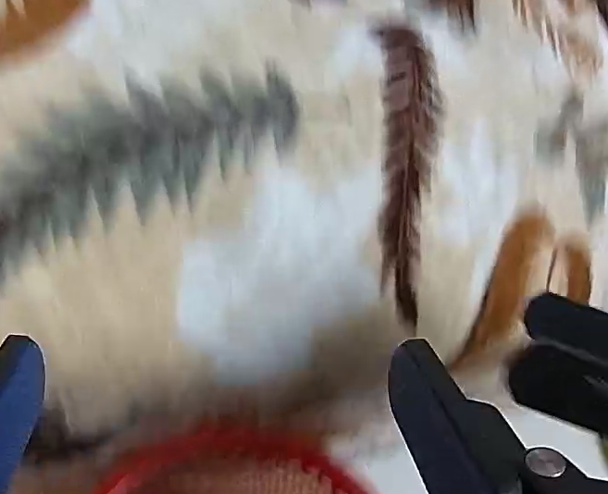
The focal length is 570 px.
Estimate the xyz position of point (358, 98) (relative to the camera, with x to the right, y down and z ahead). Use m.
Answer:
(0.033, -0.086, 0.325)

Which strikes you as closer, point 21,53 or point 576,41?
point 21,53

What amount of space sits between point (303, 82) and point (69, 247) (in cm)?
16.2

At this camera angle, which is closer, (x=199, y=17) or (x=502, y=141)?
(x=199, y=17)

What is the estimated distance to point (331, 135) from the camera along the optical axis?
29.9 centimetres

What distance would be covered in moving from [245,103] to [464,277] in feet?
0.507

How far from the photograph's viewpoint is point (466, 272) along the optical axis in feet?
1.042

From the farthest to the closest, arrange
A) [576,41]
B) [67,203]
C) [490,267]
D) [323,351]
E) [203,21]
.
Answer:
1. [576,41]
2. [490,267]
3. [203,21]
4. [323,351]
5. [67,203]

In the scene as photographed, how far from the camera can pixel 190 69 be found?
27.4 cm

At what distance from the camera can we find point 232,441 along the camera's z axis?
0.312 meters

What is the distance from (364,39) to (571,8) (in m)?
0.425

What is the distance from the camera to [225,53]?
0.958 ft

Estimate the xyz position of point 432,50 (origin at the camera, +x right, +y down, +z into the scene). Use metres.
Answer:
(0.100, -0.144, 0.400)

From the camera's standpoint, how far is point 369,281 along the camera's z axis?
280mm

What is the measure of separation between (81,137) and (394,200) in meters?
0.165

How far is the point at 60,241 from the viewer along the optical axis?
8.25 inches

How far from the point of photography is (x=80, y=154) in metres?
0.224

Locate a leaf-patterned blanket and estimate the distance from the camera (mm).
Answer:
(90, 148), 228 mm
